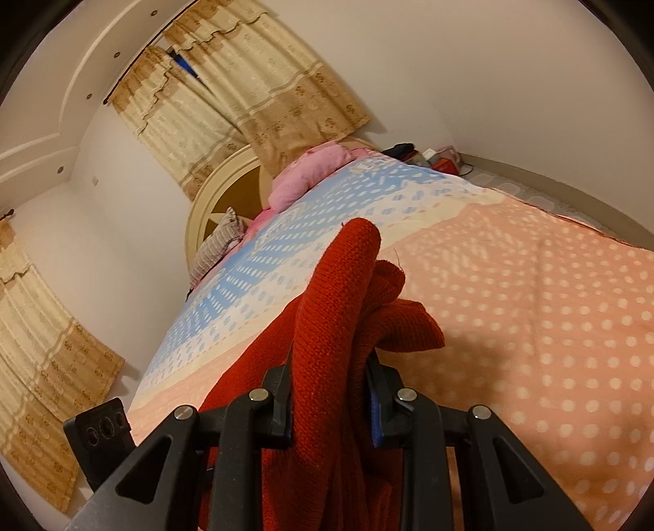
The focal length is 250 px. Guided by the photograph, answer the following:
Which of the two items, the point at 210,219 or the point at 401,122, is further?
the point at 210,219

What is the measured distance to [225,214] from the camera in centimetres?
188.9

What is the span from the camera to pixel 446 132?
159.6cm

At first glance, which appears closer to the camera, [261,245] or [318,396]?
[318,396]

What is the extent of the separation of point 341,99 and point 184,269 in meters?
2.044

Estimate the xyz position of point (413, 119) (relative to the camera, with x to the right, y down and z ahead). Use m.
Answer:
(0.645, -1.245, 1.567)

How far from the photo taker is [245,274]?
91.2 centimetres

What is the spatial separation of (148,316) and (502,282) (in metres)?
2.702

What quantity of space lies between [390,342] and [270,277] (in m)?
0.580

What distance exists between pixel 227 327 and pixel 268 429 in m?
0.625

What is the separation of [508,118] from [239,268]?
156.1cm

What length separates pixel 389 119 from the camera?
1579 mm

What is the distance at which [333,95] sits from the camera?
1.441m

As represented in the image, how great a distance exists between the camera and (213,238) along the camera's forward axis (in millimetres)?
1785

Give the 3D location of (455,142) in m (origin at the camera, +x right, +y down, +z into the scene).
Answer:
(0.992, -1.095, 1.589)

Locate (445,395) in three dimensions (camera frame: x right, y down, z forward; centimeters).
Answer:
(9.7, 9.5, 17.9)

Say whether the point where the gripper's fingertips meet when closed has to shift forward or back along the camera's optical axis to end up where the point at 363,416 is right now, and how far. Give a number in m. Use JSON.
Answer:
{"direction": "back", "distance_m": 0.038}

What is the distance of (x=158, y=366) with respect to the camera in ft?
3.007

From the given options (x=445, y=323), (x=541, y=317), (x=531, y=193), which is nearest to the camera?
(x=541, y=317)

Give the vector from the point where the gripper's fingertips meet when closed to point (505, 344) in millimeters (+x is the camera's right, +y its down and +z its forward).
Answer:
(149, 18, 44)

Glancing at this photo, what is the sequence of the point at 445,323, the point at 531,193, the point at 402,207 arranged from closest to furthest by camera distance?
the point at 445,323
the point at 402,207
the point at 531,193

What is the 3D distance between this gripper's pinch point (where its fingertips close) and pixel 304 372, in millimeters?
45

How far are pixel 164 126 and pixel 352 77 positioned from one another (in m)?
1.544

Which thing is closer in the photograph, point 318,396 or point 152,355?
point 318,396

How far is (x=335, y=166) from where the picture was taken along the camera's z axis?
50.57 inches

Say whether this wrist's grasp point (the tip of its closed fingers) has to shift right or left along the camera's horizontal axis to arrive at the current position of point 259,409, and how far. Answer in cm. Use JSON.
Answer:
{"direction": "left", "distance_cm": 2.5}

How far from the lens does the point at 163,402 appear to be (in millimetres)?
584
